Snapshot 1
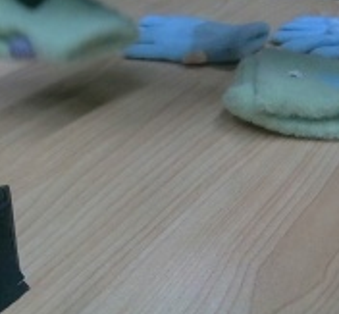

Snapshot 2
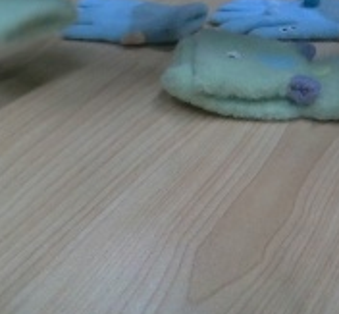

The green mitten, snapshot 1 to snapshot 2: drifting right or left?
left
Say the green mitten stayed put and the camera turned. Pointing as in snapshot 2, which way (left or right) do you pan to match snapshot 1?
left
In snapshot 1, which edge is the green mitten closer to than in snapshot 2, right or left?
right
